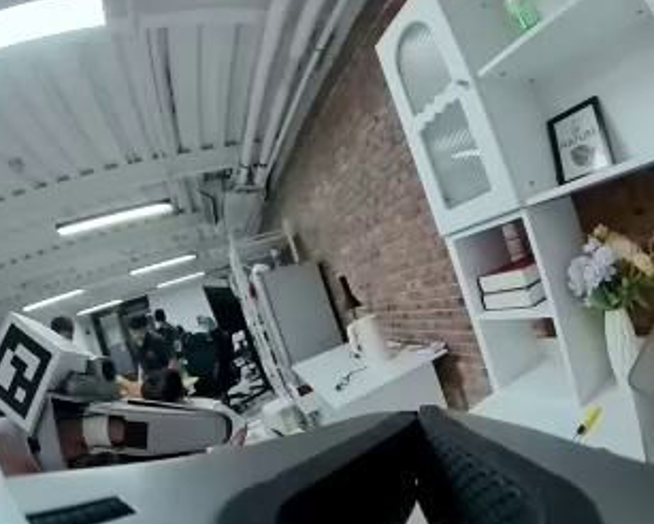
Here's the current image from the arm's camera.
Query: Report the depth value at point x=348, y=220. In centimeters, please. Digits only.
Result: 221.5
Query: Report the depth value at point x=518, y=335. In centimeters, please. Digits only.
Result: 87.5
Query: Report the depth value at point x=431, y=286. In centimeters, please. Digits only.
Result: 151.7
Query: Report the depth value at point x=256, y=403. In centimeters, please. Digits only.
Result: 437.1
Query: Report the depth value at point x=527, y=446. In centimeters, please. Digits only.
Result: 6.8
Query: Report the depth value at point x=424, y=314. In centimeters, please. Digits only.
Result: 163.8
